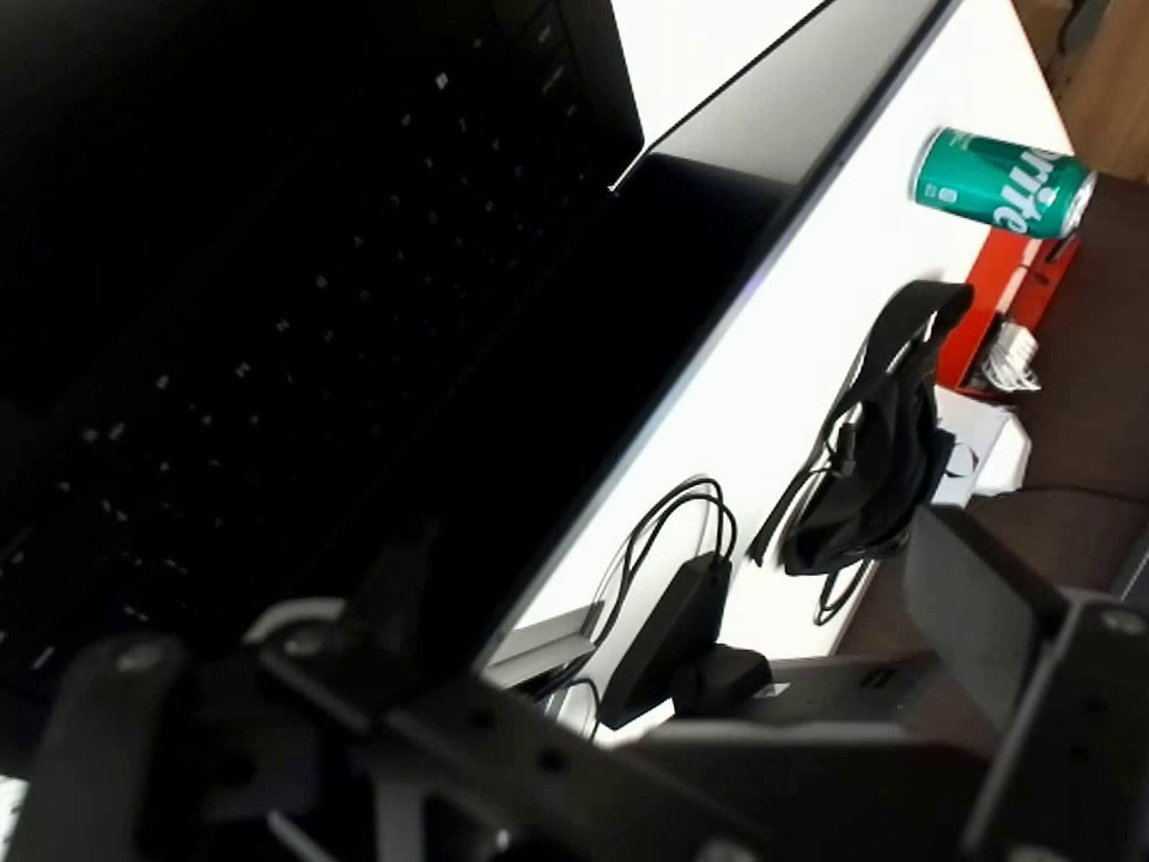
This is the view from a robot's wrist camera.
object length the dark keyboard at [184, 504] (m): 0.29
the dark keyboard at [184, 504] depth (from camera) (m): 0.29
